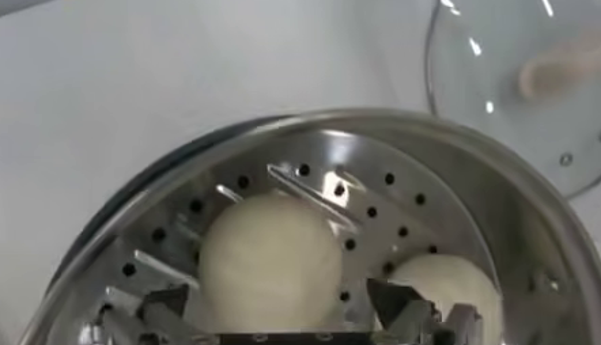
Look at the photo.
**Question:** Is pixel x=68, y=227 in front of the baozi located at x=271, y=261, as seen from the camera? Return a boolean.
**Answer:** False

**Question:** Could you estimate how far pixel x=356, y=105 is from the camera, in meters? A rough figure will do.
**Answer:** 0.43 m

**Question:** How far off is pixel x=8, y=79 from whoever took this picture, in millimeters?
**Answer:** 325 mm

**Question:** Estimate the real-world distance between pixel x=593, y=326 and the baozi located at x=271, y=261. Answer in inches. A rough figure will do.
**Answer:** 7 in

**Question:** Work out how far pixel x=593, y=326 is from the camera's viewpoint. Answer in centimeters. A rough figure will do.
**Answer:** 24 cm

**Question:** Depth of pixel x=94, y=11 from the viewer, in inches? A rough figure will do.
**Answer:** 14 in

